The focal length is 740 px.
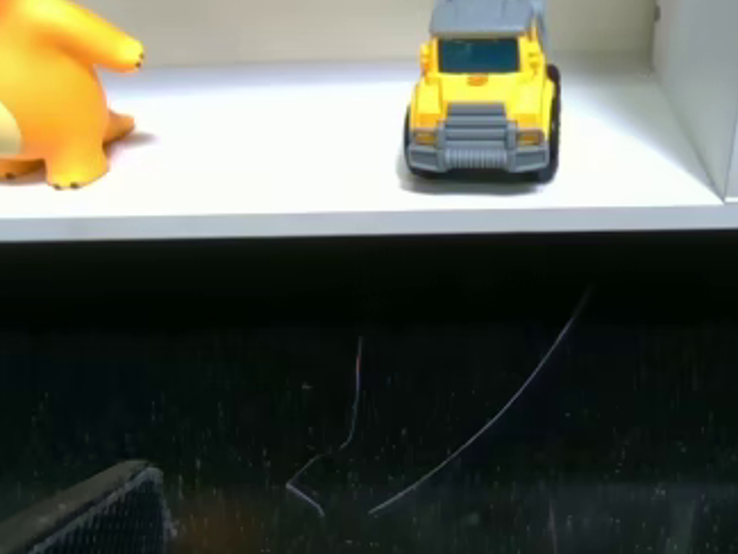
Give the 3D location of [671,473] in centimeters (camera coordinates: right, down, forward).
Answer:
(12.4, 8.0, 28.5)

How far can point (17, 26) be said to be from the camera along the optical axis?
319mm

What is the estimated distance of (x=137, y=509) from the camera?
3.82 inches

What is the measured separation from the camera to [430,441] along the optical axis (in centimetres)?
31.9

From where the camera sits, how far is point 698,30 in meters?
0.311

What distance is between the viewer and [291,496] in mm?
303

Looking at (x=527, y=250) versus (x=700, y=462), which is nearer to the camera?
(x=700, y=462)

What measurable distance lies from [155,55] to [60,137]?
0.169 m

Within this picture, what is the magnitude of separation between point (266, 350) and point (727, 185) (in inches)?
9.32

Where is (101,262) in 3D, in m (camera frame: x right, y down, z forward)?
(-0.164, -0.009, 0.487)

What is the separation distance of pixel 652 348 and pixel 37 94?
301mm

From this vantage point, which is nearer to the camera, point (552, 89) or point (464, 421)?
point (552, 89)

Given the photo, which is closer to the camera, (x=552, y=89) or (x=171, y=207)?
(x=552, y=89)

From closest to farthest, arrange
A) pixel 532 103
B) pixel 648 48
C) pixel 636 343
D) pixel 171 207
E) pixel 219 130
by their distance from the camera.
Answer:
1. pixel 532 103
2. pixel 171 207
3. pixel 636 343
4. pixel 219 130
5. pixel 648 48

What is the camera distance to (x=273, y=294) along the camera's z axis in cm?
43.5

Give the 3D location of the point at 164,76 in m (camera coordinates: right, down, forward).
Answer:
(-0.123, -0.123, 0.476)

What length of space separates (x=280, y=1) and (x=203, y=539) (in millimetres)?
314

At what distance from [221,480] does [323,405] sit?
0.187 feet

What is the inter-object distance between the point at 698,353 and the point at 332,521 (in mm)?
194

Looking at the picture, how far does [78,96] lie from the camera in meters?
0.338

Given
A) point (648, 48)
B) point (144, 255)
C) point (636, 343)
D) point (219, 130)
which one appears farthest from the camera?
point (144, 255)

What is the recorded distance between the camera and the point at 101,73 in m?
0.489

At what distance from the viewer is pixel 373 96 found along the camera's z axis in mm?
412
